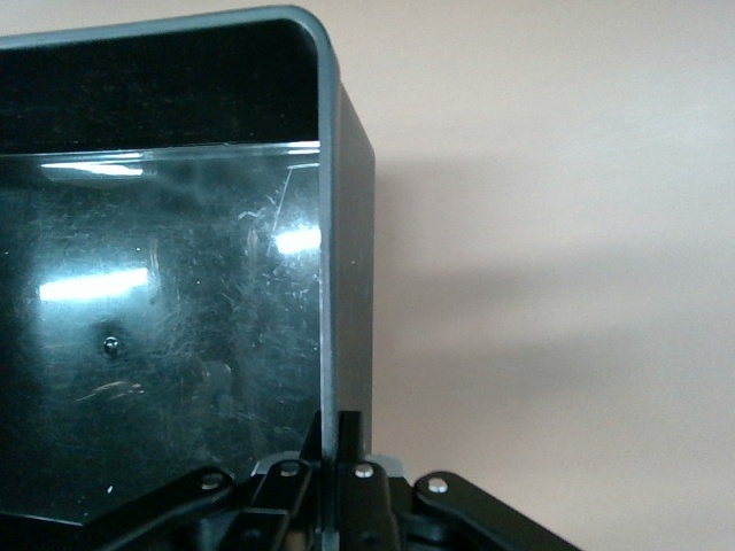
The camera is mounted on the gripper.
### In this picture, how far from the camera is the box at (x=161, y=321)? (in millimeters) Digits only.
256

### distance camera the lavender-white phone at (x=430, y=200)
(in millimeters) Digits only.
not in this picture

